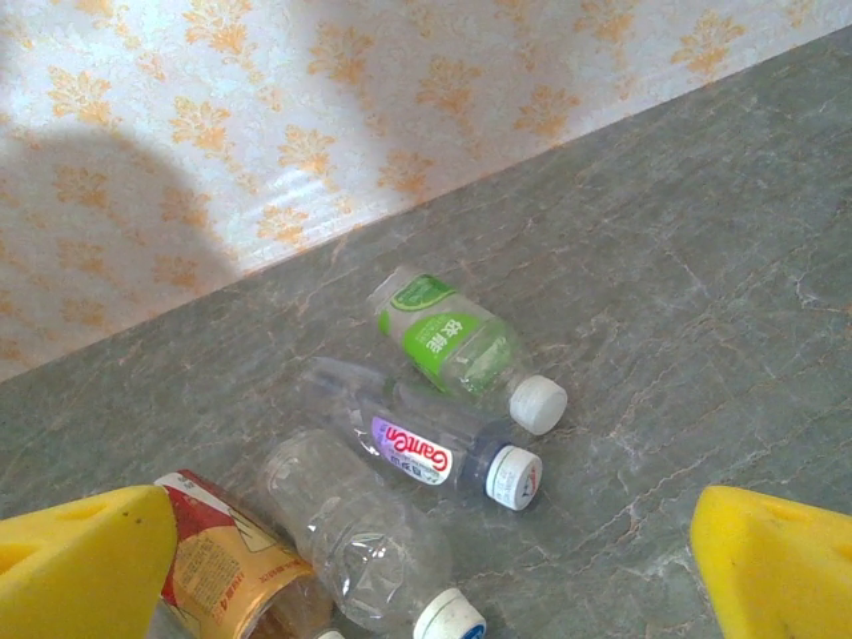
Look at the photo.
Query: Is the green-labelled bottle located at <459, 349> still farther away than 20 inches along the line the tool tip is pointing?
Result: No
Query: gripper has to go right for the green-labelled bottle located at <459, 349>?
Result: Yes
